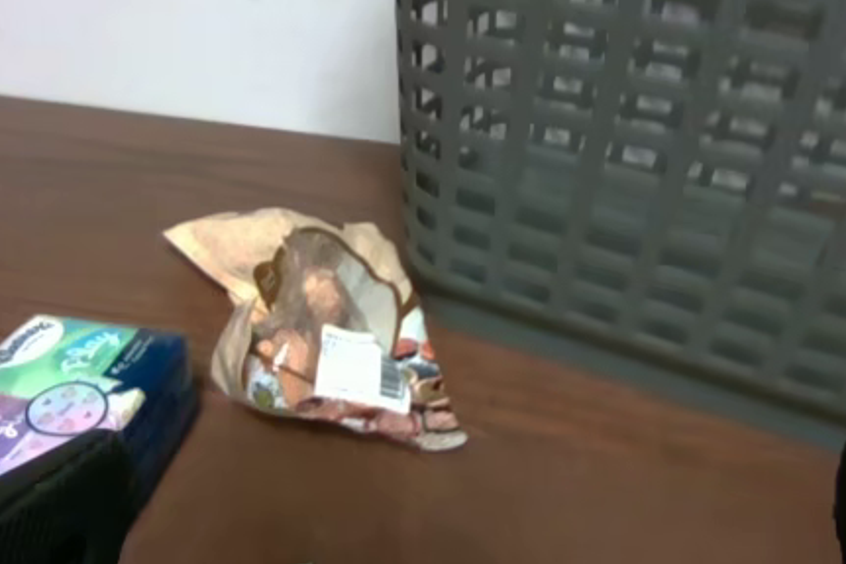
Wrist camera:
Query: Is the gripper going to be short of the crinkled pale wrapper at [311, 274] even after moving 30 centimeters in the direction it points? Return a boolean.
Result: false
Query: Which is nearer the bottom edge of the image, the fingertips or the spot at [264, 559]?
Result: the spot at [264, 559]
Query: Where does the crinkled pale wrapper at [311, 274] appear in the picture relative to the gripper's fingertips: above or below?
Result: above
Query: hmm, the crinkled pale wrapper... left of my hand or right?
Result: left
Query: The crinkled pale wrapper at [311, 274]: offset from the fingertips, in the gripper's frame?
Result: left: 6.8 centimeters, down: 9.6 centimeters, forward: 23.2 centimeters
